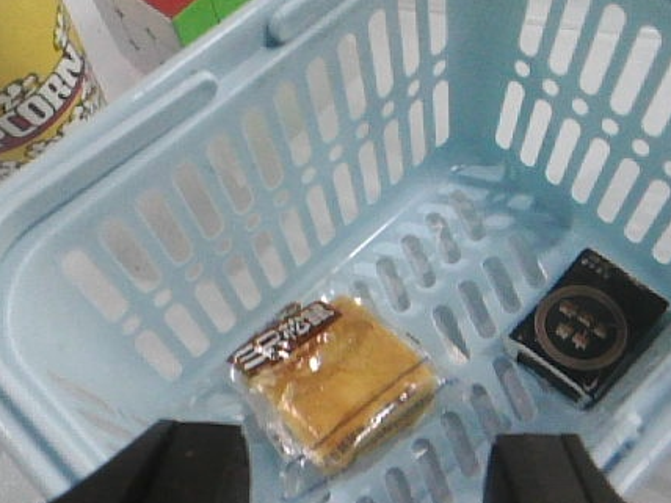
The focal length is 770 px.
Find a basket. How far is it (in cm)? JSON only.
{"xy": [406, 135], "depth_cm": 43.5}
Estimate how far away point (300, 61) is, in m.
0.332
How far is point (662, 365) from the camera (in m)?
0.249
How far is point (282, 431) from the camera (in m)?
0.370
